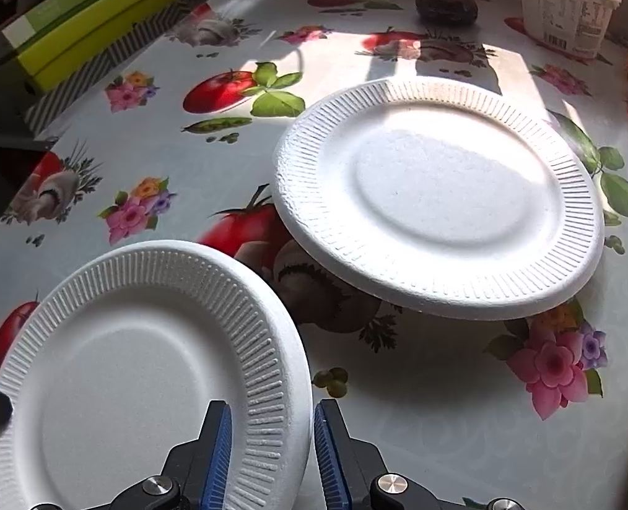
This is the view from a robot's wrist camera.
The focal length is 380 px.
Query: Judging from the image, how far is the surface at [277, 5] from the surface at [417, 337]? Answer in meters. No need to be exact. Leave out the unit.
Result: 0.46
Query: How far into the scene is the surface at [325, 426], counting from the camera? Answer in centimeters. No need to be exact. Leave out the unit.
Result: 10
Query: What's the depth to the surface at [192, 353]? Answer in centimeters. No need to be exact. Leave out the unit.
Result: 15
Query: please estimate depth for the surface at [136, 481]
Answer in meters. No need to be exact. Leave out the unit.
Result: 0.12
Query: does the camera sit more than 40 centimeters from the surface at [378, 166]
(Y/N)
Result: N
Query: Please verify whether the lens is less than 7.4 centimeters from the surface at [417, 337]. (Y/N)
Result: N
